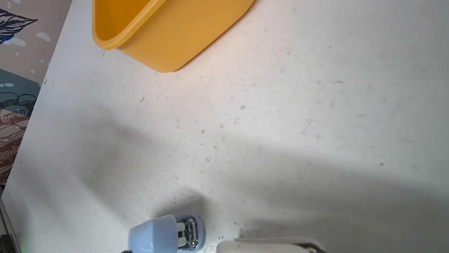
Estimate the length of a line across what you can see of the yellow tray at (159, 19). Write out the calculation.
Actual size ≈ 12.7 cm
Opposite edges: (92, 24), (232, 24)
Size in pixels = 232 - 92 = 140 px
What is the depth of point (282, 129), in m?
0.133
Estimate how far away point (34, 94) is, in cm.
52.1
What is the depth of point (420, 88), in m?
0.099
